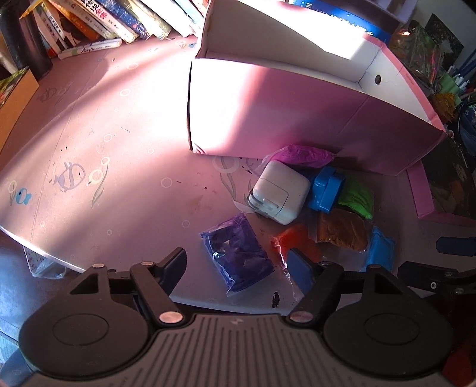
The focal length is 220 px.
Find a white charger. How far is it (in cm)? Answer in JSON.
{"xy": [280, 192], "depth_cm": 18.5}
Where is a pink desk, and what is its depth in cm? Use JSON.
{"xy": [119, 155], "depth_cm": 20.3}
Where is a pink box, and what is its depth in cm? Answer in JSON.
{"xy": [297, 116], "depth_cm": 16.7}
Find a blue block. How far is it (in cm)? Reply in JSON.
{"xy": [326, 190], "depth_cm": 19.0}
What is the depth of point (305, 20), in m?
0.233
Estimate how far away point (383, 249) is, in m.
0.194
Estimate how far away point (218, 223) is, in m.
0.194
